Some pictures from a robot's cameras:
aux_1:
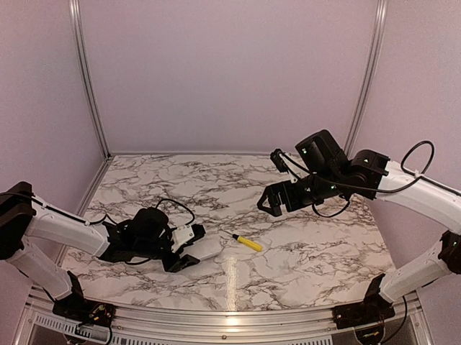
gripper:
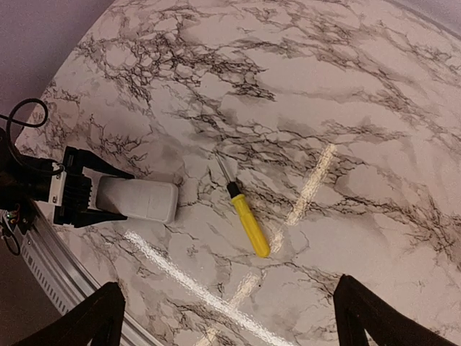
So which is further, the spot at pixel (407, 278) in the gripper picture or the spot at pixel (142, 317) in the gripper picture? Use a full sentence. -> Between the spot at pixel (407, 278) in the gripper picture and the spot at pixel (142, 317) in the gripper picture, the greater distance from the camera belongs to the spot at pixel (142, 317) in the gripper picture.
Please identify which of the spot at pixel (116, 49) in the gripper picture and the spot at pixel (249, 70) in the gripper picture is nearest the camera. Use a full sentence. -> Comparing the spot at pixel (116, 49) in the gripper picture with the spot at pixel (249, 70) in the gripper picture, the nearer to the camera is the spot at pixel (249, 70) in the gripper picture.
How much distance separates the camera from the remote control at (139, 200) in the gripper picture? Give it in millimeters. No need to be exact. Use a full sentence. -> Looking through the camera, the remote control at (139, 200) in the gripper picture is about 320 millimeters away.
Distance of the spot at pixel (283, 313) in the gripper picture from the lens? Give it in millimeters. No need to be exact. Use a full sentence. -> The depth of the spot at pixel (283, 313) in the gripper picture is 272 millimeters.
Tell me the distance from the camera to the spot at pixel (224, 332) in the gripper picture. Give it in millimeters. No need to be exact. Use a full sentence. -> The camera is separated from the spot at pixel (224, 332) in the gripper picture by 281 millimeters.
